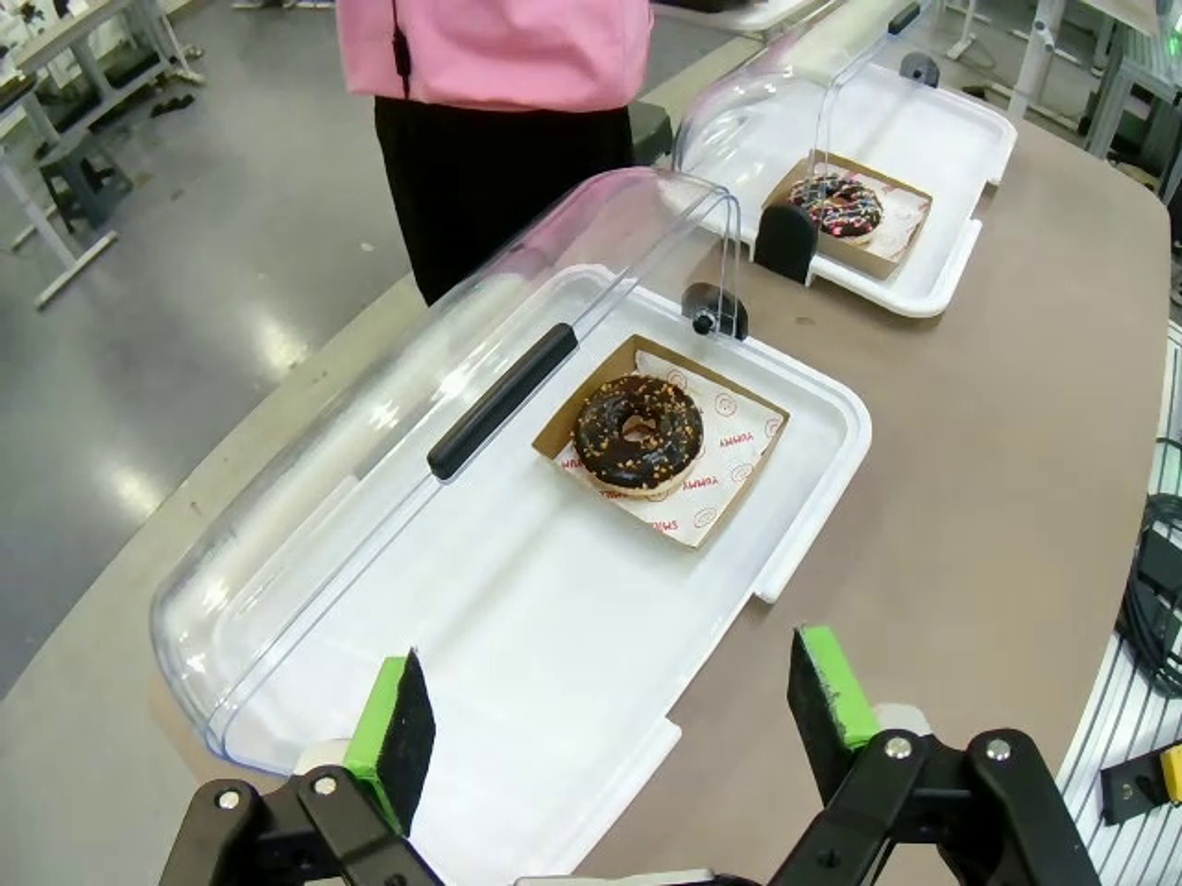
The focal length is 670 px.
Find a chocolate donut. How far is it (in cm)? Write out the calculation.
Pixel: (638, 429)
Opposite edges: (582, 407), (691, 462)
Size in pixels = sqrt((691 - 582)^2 + (462 - 407)^2) = 122 px
True size ≈ 8.9 cm
Distance from the camera = focal length * true size / size in pixels = 670 * 8.9 / 122 = 48.9 cm
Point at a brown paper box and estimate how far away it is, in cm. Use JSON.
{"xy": [852, 253], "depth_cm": 56.1}
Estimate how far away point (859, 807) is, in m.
0.077
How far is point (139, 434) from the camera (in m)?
1.793
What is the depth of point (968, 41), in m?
2.499
